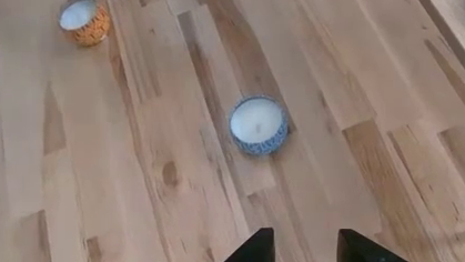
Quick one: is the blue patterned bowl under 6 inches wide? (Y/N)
Y.
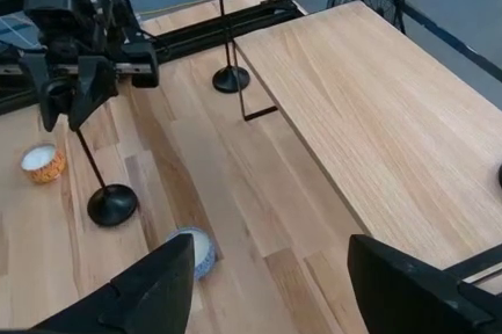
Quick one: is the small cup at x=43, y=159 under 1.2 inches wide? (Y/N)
N.
